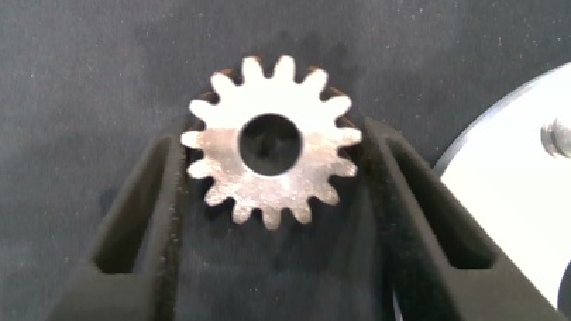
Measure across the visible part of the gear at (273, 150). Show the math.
Actual size ≈ 3.7 cm
Endpoints: (257, 59), (284, 207)
Size in the image = √((284 - 257)² + (207 - 59)²) = 150 px
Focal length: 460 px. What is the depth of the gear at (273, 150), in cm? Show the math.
Distance = focal length × actual size / size in the image = 460 × 3.7 / 150 = 11.3 cm
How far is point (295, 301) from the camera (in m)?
0.14
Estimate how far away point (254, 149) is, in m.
0.12
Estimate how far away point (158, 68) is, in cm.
12.6
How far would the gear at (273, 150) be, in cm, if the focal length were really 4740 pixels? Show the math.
Distance = focal length × actual size / size in the image = 4740 × 3.7 / 150 = 116.9 cm
